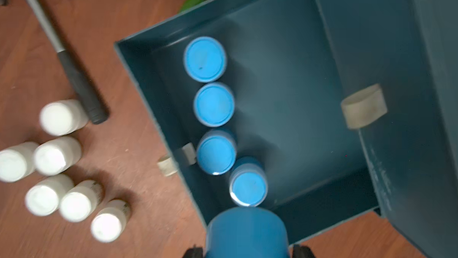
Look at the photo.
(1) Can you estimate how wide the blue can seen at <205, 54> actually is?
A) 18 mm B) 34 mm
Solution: B)
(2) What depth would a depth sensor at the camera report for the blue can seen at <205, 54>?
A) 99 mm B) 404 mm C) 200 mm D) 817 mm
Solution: C)
